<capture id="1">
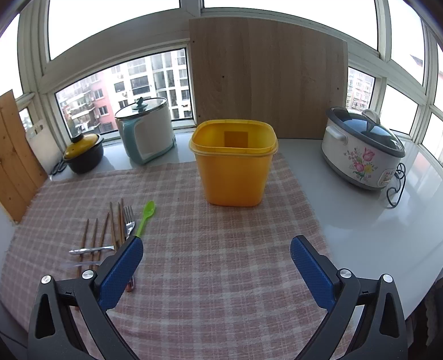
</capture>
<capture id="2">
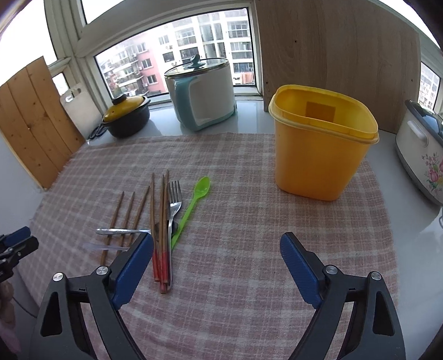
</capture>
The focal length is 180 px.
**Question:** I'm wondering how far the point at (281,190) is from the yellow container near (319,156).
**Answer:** 0.104 metres

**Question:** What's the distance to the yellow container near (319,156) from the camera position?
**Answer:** 0.183 metres

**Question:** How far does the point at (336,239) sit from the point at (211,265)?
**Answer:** 0.183 metres

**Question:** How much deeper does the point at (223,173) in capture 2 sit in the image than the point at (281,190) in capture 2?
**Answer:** 0.043 metres

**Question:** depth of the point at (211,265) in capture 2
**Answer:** 0.212 metres

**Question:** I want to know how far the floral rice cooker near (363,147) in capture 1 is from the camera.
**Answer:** 0.303 metres

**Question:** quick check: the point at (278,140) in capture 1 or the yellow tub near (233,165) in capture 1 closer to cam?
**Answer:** the yellow tub near (233,165) in capture 1

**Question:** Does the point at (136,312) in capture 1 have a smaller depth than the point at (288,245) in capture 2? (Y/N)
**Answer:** N

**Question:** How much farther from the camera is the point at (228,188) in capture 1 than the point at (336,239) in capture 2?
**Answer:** 0.110 metres

